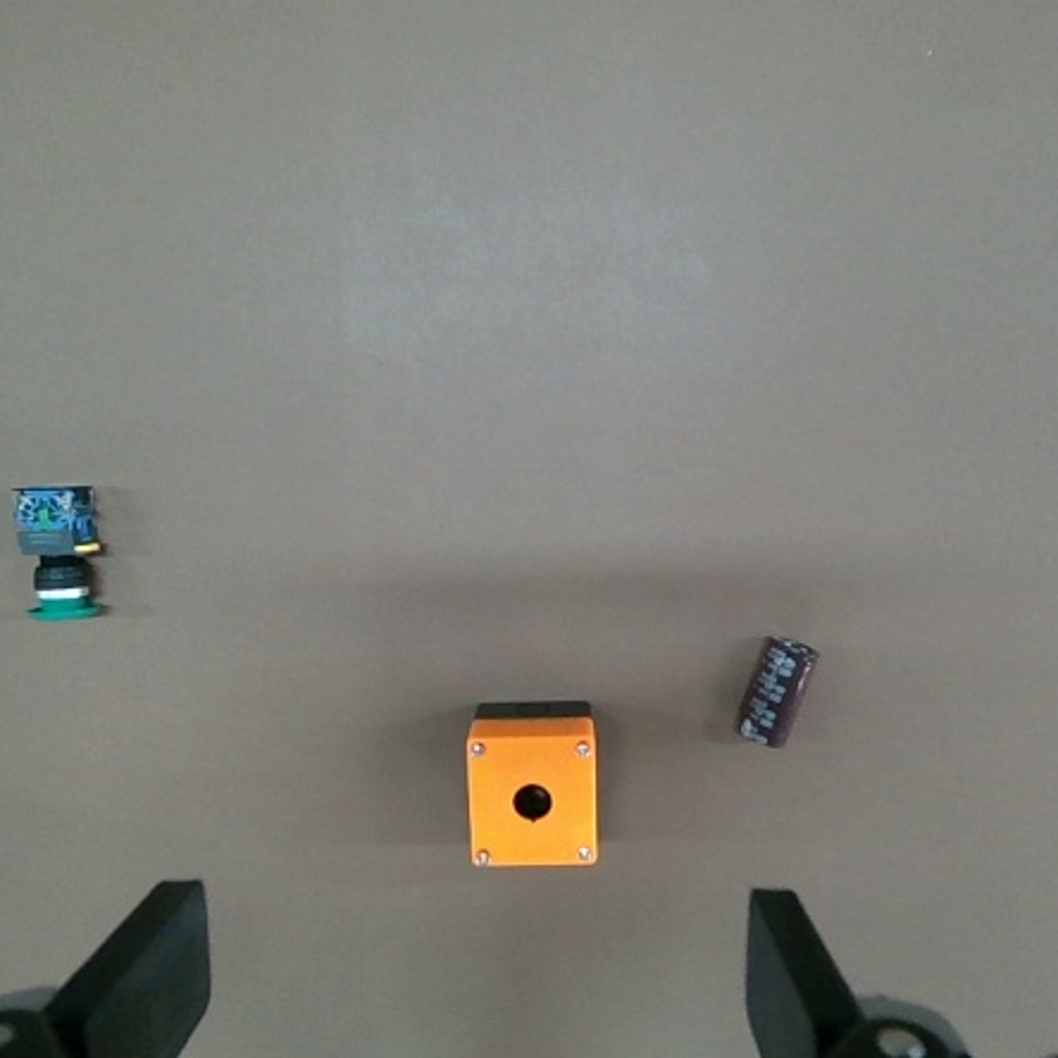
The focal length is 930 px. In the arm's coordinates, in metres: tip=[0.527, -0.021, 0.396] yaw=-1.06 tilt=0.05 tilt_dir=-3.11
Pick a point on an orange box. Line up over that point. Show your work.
Orange box: at (532, 751)
Where the gripper would land: (536, 570)
Error right in the picture ≈ -0.003 m
Error up in the picture ≈ -0.093 m
Picture right, in the arm's axes = (cos(yaw), sin(yaw)) = (cos(-1.06), sin(-1.06)) = (0.489, -0.872)
Picture up, in the arm's axes = (-sin(yaw), cos(yaw)) = (0.872, 0.489)
Move = error right × picture right + error up × picture up = -0.003 × (0.489, -0.872) + (-0.093) × (0.872, 0.489) = (-0.083, -0.043) m
New position = tip + move = (0.527, -0.021) + (-0.083, -0.043) = (0.444, -0.064) m
Length of the move = √((-0.083)² + (-0.043)²) = 0.093 m
Lined up before moving (within 0.02 m)? 0.093 ≥ 0.02, so no
